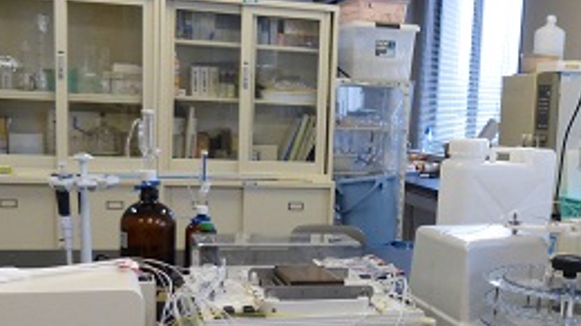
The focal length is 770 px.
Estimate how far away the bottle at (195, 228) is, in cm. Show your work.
Opposite edges: (208, 208), (183, 266)
Physical size ≈ 18.6 cm
Size in pixels = √((208 - 183)² + (266 - 208)²) = 63 px
Depth = focal length × physical size / size in pixels = 770 × 18.6 / 63 = 227.3 cm
